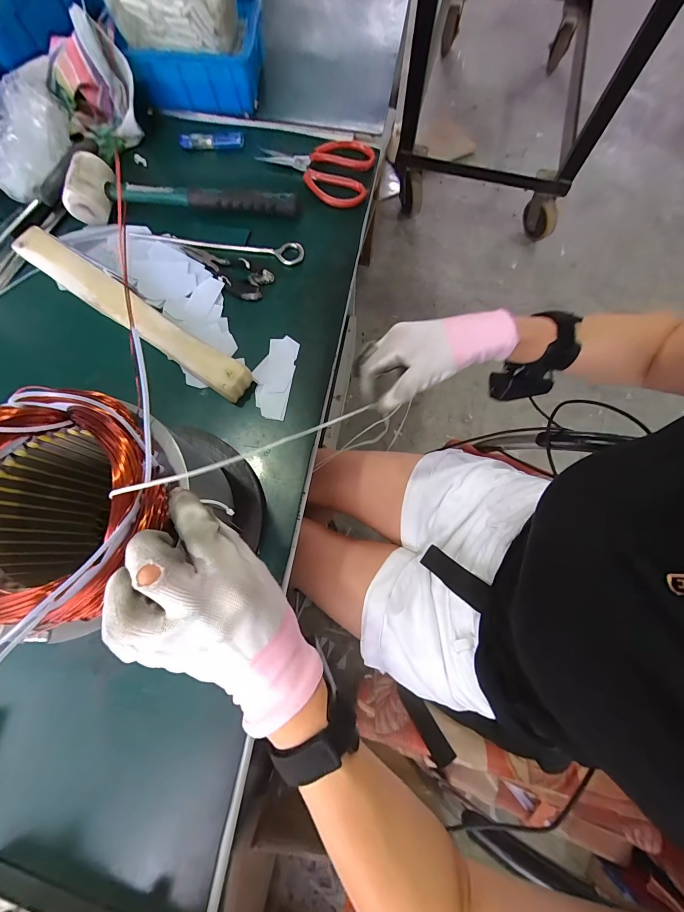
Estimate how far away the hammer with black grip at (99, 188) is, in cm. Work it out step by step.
Endpoints: (66, 171), (294, 218)
Real span ~ 29.3 cm
Span in the image = sqrt((294 - 66)**2 + (218 - 171)**2) = 233 px
Focal length ~ 340 px
Distance from the camera = focal length * real span / span in the image = 340 * 29.3 / 233 = 42.8 cm
